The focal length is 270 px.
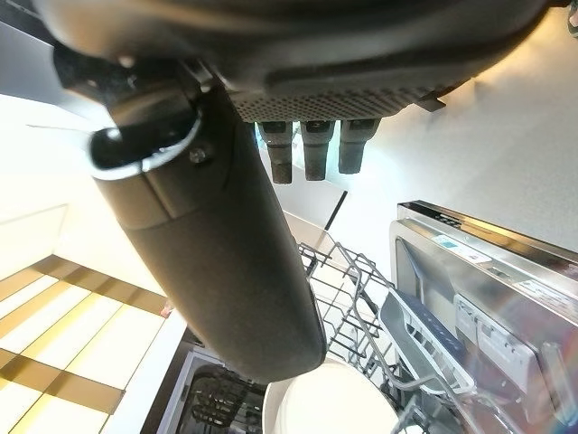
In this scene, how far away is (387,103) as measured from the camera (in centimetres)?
7.7

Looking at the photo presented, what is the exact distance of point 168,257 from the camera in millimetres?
60

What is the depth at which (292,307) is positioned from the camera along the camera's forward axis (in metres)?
0.075

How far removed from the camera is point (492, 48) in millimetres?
51

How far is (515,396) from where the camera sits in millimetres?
266

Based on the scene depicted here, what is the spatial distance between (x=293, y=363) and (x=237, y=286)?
35mm

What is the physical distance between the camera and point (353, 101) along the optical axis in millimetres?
76

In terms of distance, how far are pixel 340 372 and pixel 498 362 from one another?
0.572 ft

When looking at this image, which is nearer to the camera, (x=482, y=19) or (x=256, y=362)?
(x=482, y=19)

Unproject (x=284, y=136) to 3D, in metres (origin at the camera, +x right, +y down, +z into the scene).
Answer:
(-0.002, -0.044, 0.133)

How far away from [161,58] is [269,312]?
59mm

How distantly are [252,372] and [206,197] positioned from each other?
0.183 feet

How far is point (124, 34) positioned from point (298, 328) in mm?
75

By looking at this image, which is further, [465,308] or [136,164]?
[465,308]

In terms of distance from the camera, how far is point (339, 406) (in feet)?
1.086

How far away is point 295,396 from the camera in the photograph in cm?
36.5

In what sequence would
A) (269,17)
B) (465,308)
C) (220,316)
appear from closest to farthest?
1. (269,17)
2. (220,316)
3. (465,308)

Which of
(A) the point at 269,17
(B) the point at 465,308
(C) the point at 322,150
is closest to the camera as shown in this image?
(A) the point at 269,17

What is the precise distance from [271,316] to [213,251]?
0.024m

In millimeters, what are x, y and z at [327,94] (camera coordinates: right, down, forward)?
(10, -33, 69)

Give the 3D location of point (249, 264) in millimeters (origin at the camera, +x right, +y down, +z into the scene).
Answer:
(-9, 9, 64)

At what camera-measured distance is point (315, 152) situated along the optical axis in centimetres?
15.3

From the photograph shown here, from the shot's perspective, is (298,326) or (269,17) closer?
(269,17)
